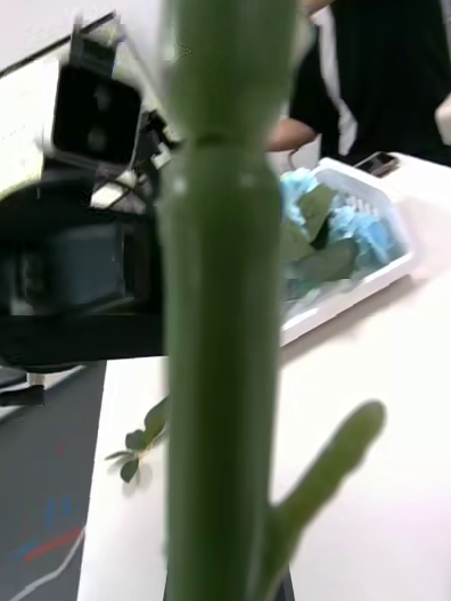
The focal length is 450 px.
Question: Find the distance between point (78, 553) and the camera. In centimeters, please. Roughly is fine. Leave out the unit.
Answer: 153

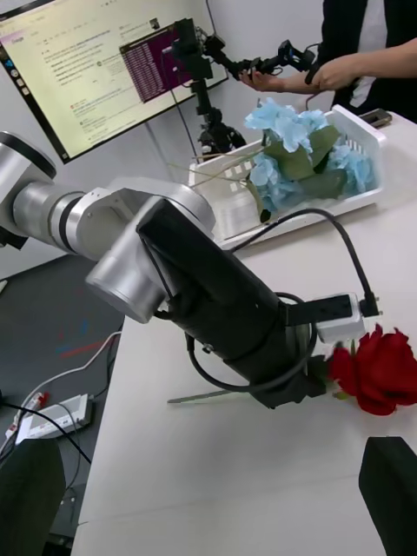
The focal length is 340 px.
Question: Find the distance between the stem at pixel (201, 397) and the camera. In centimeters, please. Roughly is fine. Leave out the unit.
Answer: 47

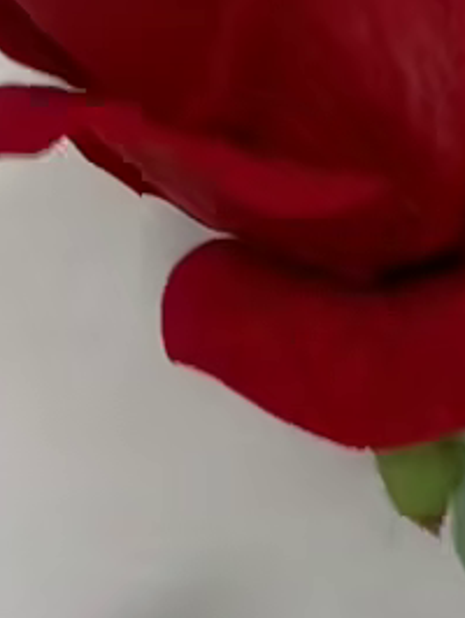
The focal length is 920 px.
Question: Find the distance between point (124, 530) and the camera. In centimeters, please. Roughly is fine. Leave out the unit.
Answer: 16

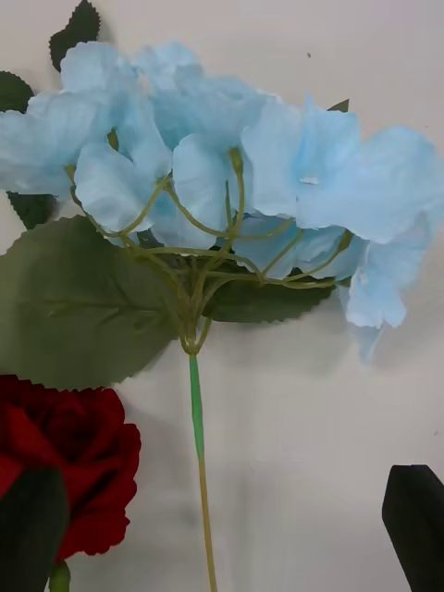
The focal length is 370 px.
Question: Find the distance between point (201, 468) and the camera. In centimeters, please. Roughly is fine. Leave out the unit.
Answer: 17

